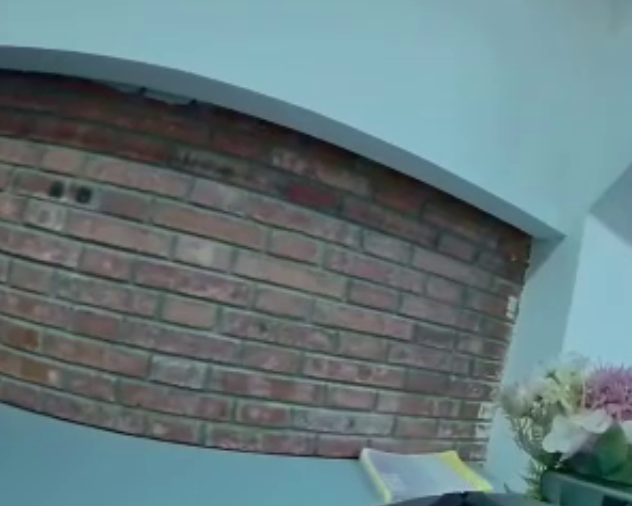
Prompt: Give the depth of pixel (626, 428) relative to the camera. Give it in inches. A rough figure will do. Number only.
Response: 5

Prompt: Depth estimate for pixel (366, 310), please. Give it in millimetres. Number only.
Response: 713

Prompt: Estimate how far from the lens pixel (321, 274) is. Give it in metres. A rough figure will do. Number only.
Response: 0.71

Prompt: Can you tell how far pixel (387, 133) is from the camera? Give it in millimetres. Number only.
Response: 629

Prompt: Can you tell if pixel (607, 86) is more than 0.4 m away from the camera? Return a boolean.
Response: true

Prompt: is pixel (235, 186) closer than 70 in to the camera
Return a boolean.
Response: true

